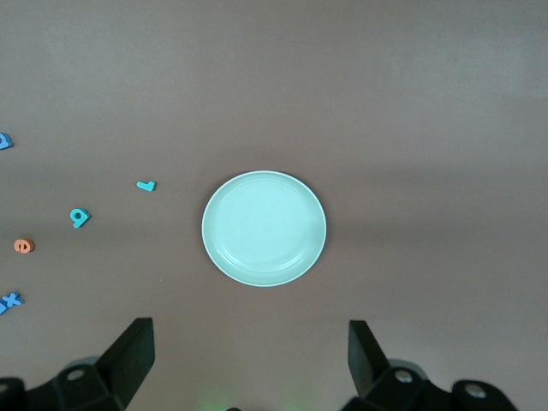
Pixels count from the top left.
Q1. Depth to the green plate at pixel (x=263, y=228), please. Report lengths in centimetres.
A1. roughly 54.8 cm

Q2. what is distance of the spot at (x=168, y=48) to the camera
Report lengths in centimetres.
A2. roughly 46.9 cm

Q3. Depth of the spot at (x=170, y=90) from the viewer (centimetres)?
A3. roughly 48.6 cm

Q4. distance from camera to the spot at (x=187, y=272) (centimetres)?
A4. roughly 57.5 cm

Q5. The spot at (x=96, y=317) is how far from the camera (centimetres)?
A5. roughly 59.9 cm

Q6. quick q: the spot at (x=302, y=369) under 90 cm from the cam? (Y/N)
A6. Y

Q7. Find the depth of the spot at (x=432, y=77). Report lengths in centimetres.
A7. roughly 48.5 cm

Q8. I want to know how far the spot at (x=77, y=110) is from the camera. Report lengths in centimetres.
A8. roughly 49.2 cm

